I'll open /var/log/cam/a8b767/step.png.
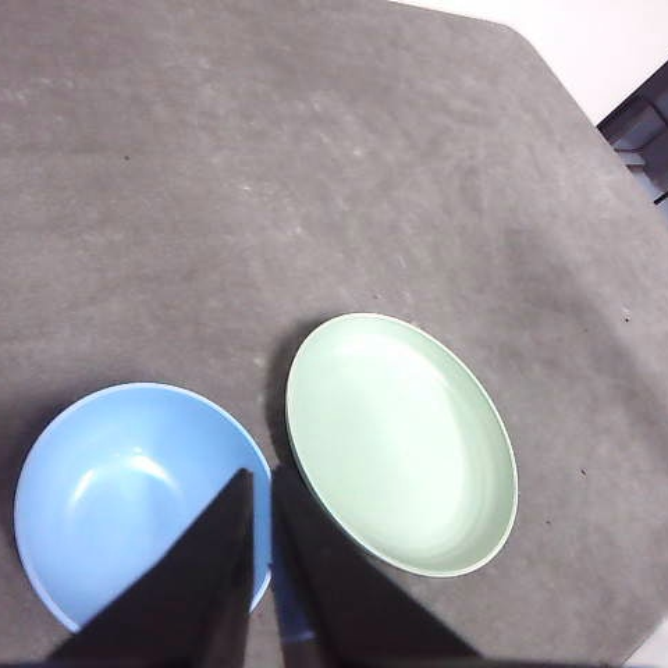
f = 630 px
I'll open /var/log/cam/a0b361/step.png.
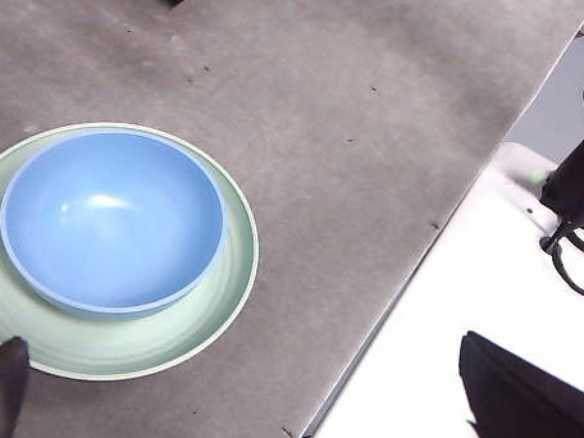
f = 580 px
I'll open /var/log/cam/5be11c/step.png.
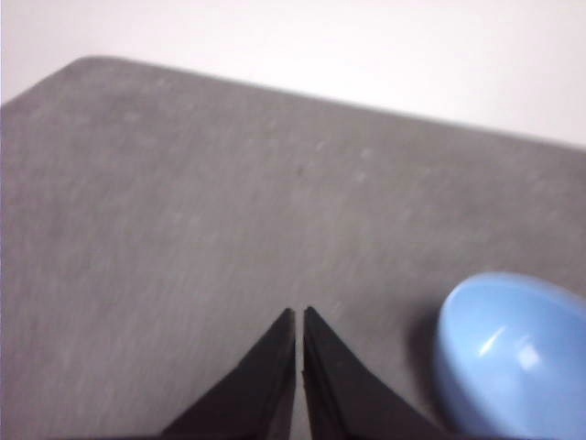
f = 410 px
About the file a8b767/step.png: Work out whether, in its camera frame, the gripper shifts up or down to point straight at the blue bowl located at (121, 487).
down
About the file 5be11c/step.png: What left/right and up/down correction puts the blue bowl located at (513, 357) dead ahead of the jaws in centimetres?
15.2cm right, then 12.6cm down
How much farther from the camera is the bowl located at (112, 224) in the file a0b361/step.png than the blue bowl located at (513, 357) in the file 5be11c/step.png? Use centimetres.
11.6cm
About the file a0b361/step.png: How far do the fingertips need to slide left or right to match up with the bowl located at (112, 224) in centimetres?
9.7cm left
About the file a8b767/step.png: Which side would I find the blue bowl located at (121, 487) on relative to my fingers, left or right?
left
